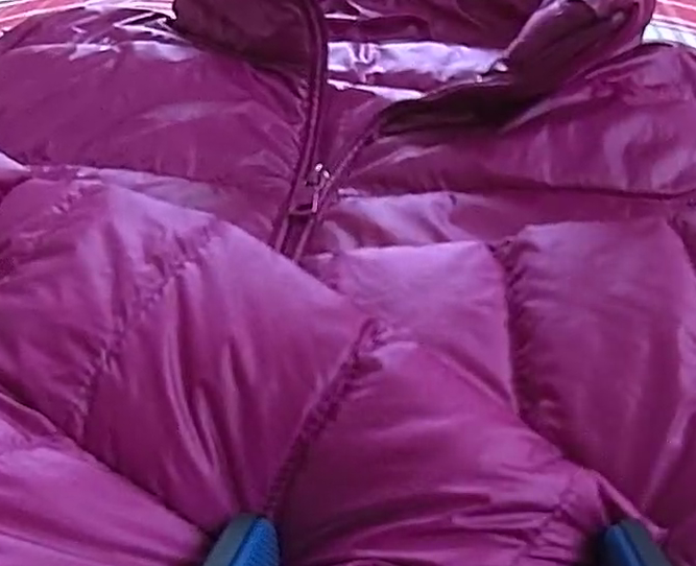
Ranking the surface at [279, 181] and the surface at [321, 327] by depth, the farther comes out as the surface at [279, 181].
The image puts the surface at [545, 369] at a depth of 0.122 m.
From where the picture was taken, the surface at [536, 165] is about 0.175 m away.
